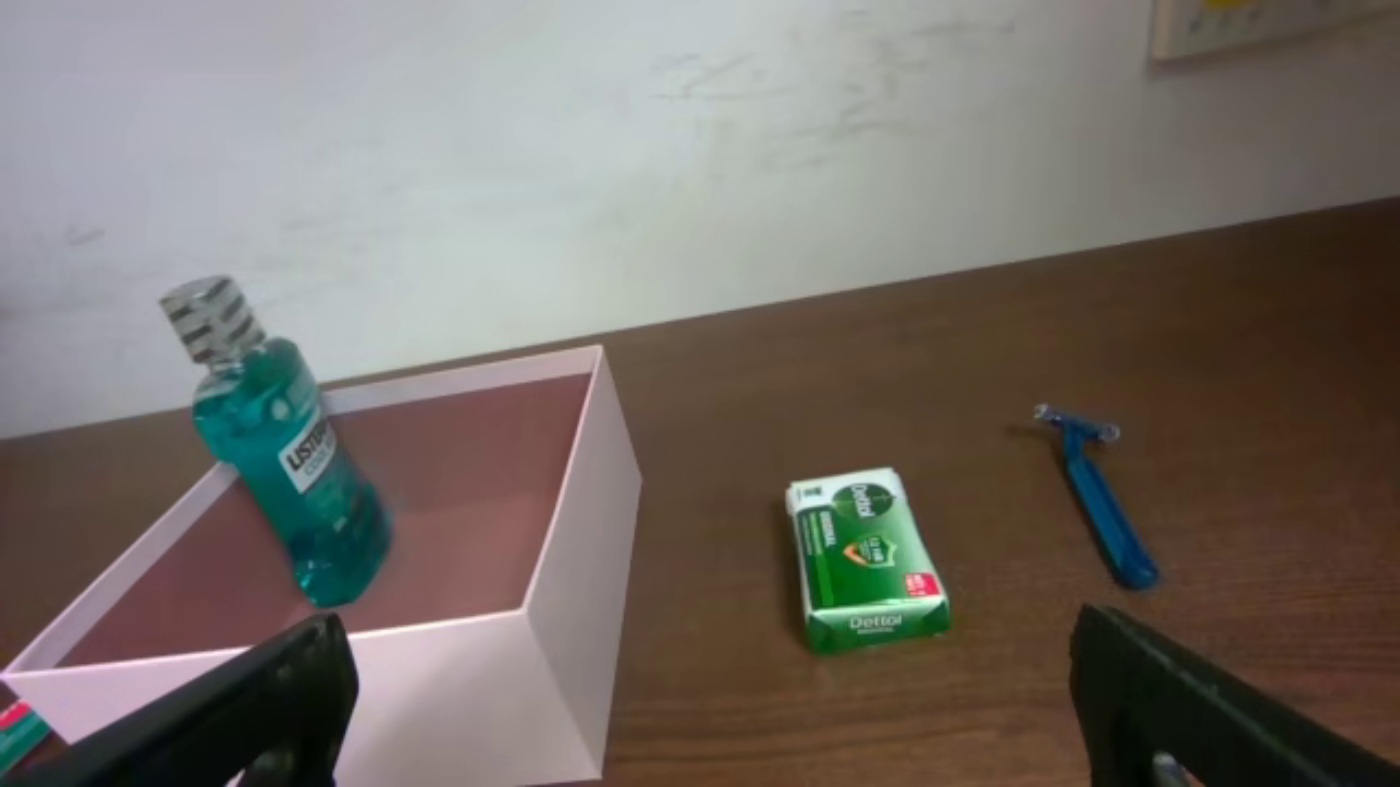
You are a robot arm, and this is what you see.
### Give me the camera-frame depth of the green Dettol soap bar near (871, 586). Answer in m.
about 0.289 m

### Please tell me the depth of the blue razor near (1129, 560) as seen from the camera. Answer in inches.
about 11.7 in

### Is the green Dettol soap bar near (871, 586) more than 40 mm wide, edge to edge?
yes

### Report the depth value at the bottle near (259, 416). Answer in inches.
about 12.9 in

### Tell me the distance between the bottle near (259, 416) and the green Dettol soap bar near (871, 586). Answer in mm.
about 285 mm

